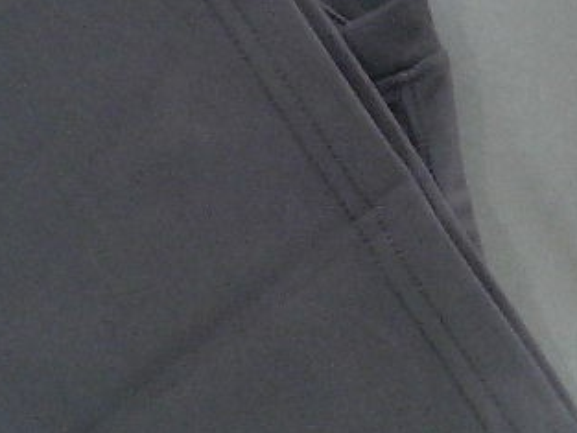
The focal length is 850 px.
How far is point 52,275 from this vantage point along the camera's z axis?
9.66 inches

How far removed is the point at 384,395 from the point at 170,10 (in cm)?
12.3

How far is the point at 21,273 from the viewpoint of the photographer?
9.70 inches

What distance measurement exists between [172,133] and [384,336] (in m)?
0.082

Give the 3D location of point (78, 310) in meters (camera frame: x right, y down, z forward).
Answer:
(-0.060, 0.027, 0.245)

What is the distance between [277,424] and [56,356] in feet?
0.219

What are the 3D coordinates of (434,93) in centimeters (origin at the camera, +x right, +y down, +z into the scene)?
(4.0, -3.4, 23.2)

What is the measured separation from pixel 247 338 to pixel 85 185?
6.4 centimetres

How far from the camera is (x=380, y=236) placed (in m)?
0.235

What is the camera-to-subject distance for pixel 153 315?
24.3 centimetres

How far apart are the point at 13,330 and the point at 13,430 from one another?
0.029 meters

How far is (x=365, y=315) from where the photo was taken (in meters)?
0.237

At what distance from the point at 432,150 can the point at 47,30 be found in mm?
114

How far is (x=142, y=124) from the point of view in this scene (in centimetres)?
24.0

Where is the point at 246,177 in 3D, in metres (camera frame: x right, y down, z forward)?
(-0.012, -0.011, 0.237)

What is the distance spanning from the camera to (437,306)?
0.235m

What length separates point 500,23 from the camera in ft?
0.767

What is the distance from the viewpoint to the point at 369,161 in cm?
23.3
